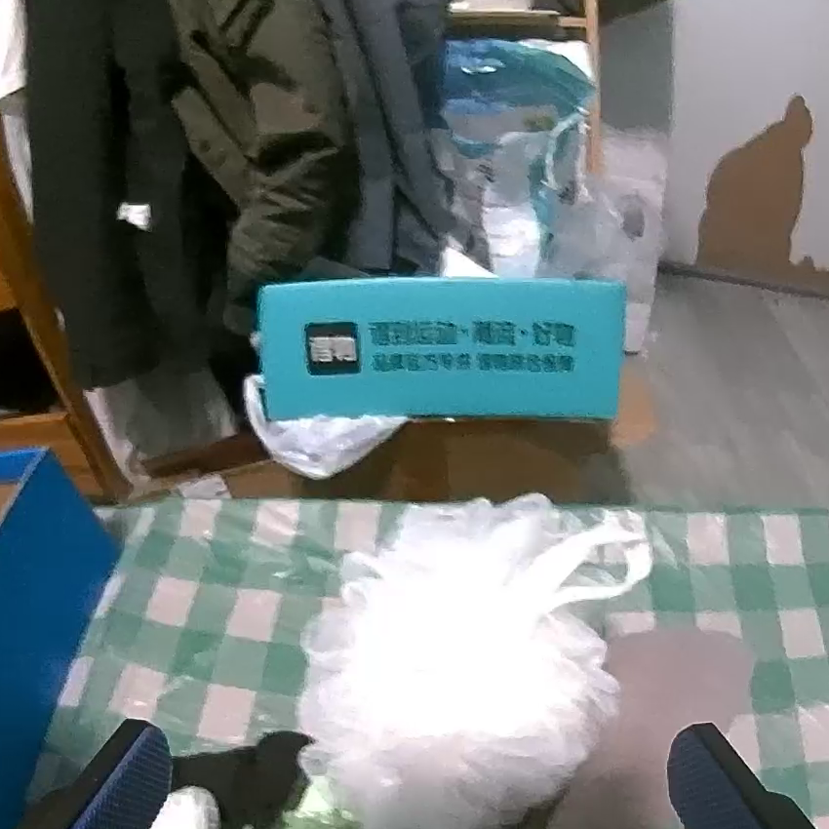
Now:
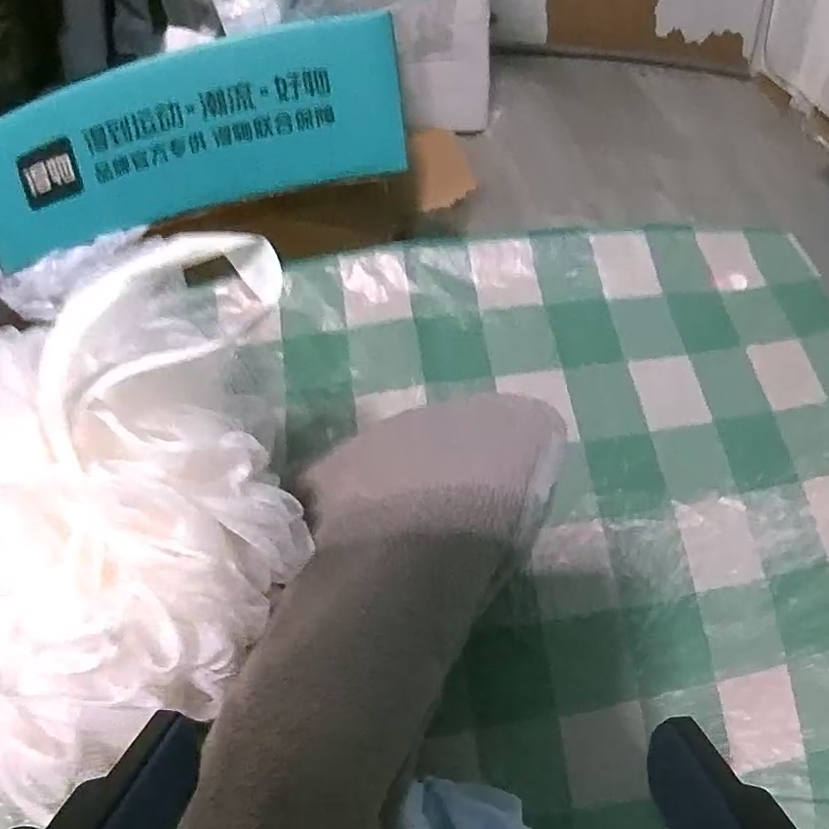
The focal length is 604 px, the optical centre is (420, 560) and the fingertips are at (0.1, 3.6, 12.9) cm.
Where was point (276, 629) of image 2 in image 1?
[603, 751]
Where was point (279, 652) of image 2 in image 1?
[615, 762]
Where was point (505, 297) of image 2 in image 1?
[706, 557]
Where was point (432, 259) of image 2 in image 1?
[663, 522]
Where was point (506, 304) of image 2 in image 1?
[706, 562]
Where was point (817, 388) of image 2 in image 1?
out of view
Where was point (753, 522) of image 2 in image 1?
out of view
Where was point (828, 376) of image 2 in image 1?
out of view
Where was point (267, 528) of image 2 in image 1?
[605, 694]
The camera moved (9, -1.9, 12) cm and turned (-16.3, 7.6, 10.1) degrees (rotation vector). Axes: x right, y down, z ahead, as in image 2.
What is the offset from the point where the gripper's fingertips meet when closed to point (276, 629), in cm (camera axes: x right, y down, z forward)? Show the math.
Match in image 1: (603, 751)
Lens distortion: too large to triangulate
Depth by eye ≈ 14.2 cm
Right of the camera = (x - centre x) × depth / focal length = (276 - 420) × 14.2 / 604 = -3.4 cm
Down from the camera = (y - centre y) × depth / focal length = (629 - 560) × 14.2 / 604 = 1.6 cm
From the fingertips = (right, down, depth) - fingertips = (-3.4, 1.6, 14.2) - (0.1, 3.6, 12.9) = (-3.5, -2.0, 1.3) cm
Between the fingers? no
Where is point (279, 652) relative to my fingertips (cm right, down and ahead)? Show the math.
Match in image 1: (615, 762)
Lens distortion: too large to triangulate
Depth by eye ≈ 13.4 cm
Right of the camera = (x - centre x) × depth / focal length = (279 - 420) × 13.4 / 604 = -3.1 cm
Down from the camera = (y - centre y) × depth / focal length = (652 - 560) × 13.4 / 604 = 2.0 cm
From the fingertips = (right, down, depth) - fingertips = (-3.1, 2.0, 13.4) - (0.1, 3.6, 12.9) = (-3.2, -1.6, 0.5) cm
Between the fingers? maybe
